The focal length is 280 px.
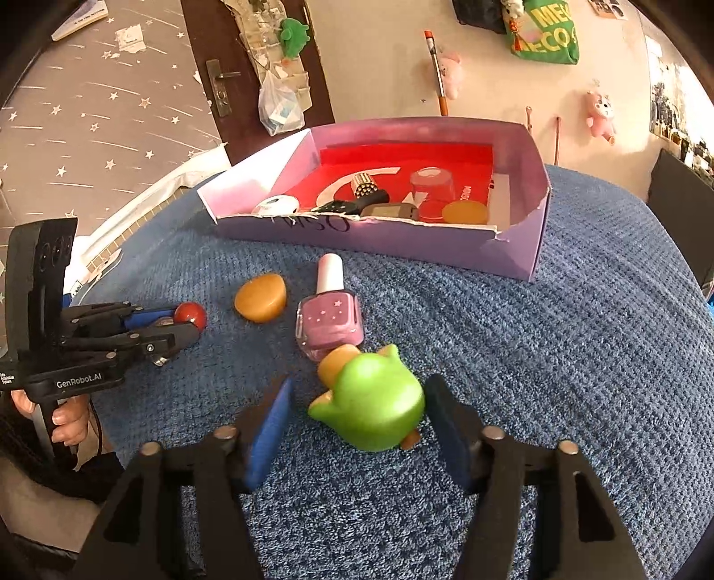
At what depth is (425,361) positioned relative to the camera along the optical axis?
135mm

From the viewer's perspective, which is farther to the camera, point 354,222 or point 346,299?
point 354,222

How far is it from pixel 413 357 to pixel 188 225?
1.376 feet

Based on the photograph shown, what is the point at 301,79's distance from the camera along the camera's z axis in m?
0.935

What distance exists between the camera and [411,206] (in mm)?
210

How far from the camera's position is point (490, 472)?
0.057m

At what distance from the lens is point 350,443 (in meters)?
0.104

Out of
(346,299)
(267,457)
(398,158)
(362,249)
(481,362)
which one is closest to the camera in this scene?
(267,457)

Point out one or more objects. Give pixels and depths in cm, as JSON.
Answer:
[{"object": "pink polish bottle", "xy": [328, 312], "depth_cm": 14.6}, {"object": "lilac box", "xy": [384, 243], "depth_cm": 18.8}, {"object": "orange disc", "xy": [261, 297], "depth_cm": 17.1}, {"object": "plastic bag", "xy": [277, 107], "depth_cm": 83.9}]

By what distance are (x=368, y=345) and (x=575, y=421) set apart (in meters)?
0.119

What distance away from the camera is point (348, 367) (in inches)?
3.96

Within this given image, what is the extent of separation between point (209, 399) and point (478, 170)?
347mm

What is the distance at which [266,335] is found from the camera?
169mm

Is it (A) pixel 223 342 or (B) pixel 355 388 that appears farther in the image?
(A) pixel 223 342

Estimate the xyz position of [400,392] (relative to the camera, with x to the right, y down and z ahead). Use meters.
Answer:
(0.016, 0.030, 0.096)

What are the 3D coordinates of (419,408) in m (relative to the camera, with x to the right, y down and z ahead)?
(0.023, 0.037, 0.098)

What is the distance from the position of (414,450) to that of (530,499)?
0.059 m

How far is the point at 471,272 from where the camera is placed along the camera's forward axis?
173mm
